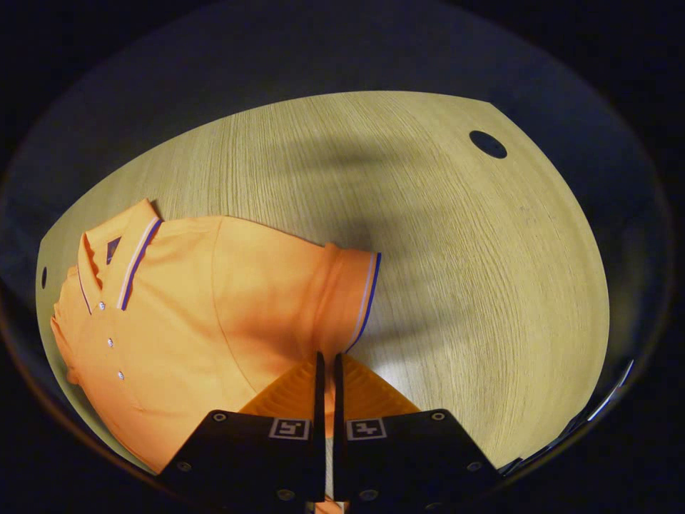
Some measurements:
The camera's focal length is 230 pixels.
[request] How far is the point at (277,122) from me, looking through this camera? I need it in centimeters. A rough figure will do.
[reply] around 21 cm
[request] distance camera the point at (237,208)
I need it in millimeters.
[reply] around 172 mm
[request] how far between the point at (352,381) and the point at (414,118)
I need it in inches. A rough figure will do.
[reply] around 11 in
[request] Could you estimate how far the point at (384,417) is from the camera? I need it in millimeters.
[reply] around 63 mm
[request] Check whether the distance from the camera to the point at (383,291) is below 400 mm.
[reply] yes
